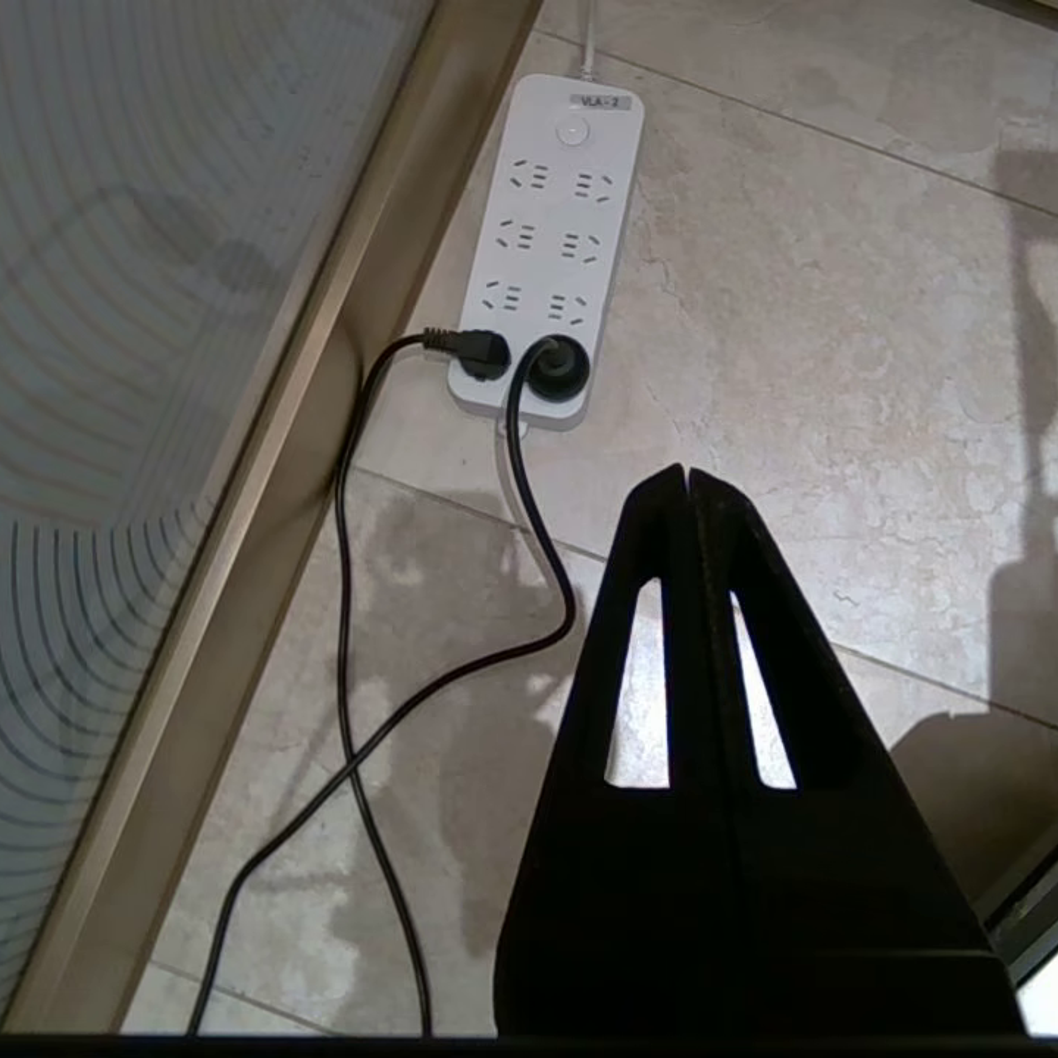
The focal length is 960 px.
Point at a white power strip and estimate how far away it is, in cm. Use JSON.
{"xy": [575, 119], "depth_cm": 61.4}
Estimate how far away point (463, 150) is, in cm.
62.5
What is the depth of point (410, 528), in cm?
61.0
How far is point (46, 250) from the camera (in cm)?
31.5
